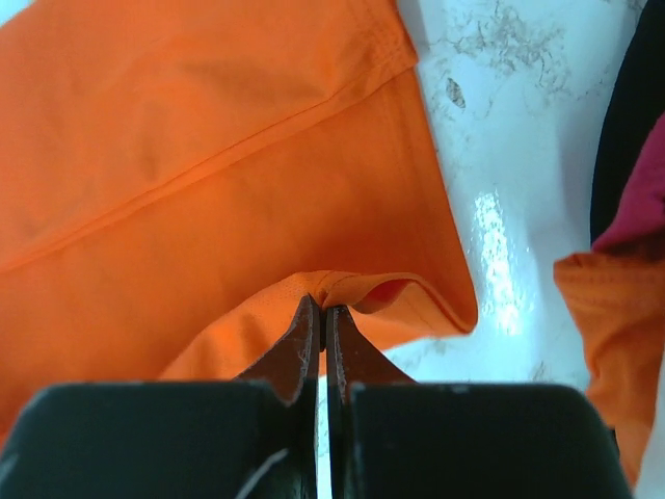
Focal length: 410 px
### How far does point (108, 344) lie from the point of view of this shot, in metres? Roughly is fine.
0.26 meters

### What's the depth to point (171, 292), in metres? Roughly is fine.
0.23 meters

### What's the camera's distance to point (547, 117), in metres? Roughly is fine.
0.17 meters

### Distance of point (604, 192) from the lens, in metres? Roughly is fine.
0.16 meters

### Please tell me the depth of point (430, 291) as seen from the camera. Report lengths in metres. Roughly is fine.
0.18 meters

